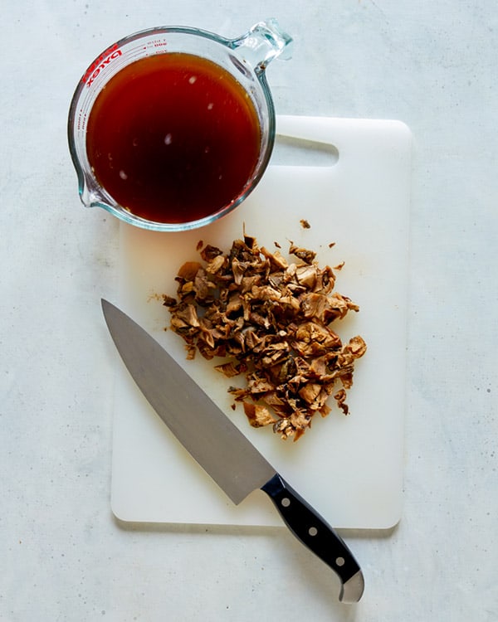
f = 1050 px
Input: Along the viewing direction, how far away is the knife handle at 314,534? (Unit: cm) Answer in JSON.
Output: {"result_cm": 86.9}
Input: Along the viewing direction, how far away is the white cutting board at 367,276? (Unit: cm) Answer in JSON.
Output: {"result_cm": 89.8}
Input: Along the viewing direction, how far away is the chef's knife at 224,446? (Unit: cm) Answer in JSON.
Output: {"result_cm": 87.7}
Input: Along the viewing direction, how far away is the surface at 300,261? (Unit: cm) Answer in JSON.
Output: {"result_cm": 88.6}
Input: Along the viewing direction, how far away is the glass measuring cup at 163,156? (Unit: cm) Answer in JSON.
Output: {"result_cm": 81.9}
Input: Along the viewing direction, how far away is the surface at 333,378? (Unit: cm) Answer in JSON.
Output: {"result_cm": 87.2}
